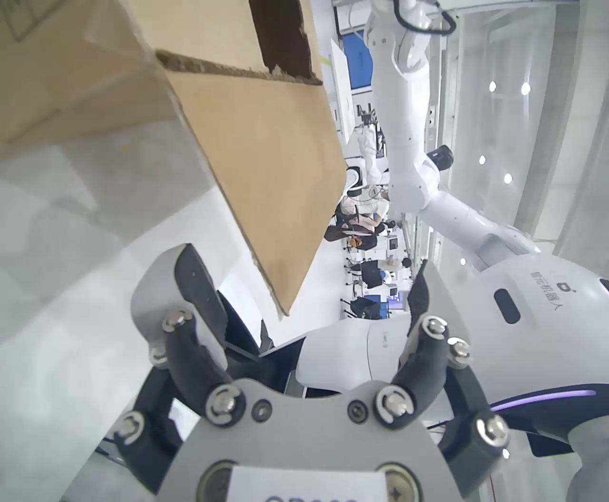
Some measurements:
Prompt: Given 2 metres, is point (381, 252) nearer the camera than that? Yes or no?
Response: No.

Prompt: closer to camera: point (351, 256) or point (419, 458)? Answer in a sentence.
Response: Comparing how far point (351, 256) and point (419, 458) are from the camera, the nearer is point (419, 458).

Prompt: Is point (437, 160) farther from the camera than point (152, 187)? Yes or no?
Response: Yes.

